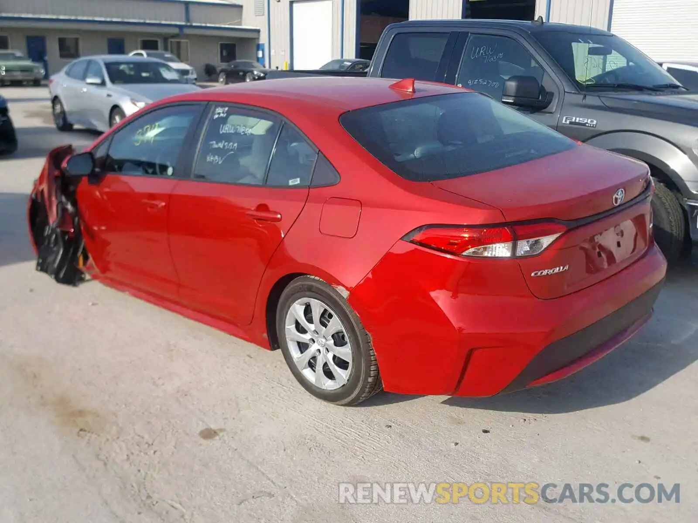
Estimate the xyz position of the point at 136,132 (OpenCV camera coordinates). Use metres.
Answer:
(-1.47, -0.89, 4.77)

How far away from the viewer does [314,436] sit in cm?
345

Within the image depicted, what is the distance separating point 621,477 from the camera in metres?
3.08

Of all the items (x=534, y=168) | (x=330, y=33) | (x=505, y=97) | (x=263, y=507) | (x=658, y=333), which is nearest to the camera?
(x=263, y=507)

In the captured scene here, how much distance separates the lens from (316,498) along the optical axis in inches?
117

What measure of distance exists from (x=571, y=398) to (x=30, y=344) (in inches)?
134

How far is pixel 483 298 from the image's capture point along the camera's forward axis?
2.99m

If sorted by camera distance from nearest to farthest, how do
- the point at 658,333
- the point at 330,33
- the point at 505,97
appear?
the point at 658,333, the point at 505,97, the point at 330,33

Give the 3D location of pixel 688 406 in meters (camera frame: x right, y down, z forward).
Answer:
(1.81, 0.77, 3.67)

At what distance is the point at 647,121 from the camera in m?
5.17

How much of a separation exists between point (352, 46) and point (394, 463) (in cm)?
3167

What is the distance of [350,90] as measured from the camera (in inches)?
159

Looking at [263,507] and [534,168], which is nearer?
[263,507]

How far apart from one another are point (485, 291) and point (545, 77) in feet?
11.4

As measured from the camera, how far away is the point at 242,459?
3258mm

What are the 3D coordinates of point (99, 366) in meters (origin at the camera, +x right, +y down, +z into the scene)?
(-1.53, 0.64, 4.21)

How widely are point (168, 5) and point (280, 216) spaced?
43468 mm

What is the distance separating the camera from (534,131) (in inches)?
162

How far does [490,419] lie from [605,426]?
570mm

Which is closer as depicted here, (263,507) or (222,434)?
(263,507)

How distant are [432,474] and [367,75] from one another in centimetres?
484

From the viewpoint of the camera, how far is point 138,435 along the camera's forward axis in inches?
137

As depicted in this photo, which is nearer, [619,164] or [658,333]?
[619,164]
